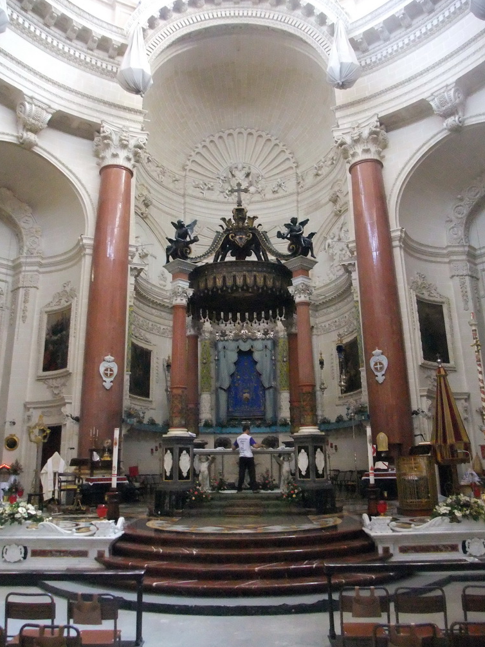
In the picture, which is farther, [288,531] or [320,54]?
[320,54]

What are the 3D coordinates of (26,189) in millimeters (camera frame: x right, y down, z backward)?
(-6728, -4182, -16647)

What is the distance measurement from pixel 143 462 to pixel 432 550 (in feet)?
37.7

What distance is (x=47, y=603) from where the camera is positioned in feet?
12.0

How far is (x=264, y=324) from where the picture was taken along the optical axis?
797 inches

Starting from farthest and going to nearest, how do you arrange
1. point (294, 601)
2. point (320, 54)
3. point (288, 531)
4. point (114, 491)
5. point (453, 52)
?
point (320, 54), point (453, 52), point (114, 491), point (288, 531), point (294, 601)

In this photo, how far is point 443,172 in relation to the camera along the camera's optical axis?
52.9 ft

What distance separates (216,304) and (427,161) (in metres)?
7.68

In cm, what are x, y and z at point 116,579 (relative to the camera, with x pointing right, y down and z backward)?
(-101, 205, -428)

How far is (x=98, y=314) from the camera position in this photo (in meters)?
14.2

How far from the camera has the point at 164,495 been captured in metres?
10.4

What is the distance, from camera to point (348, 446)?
16970 mm

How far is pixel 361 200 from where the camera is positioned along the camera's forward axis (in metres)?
15.0

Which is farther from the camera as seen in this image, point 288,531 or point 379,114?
point 379,114

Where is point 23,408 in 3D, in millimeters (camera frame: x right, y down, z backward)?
(-6357, 2455, -15514)

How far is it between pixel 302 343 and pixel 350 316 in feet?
21.0

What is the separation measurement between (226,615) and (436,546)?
316cm

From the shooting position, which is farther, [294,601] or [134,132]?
[134,132]

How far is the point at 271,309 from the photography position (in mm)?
13841

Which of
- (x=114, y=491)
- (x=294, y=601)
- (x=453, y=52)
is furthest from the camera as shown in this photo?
(x=453, y=52)

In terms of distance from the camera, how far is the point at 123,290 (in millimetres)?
14654

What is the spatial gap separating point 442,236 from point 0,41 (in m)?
13.8

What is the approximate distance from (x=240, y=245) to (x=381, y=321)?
431 centimetres
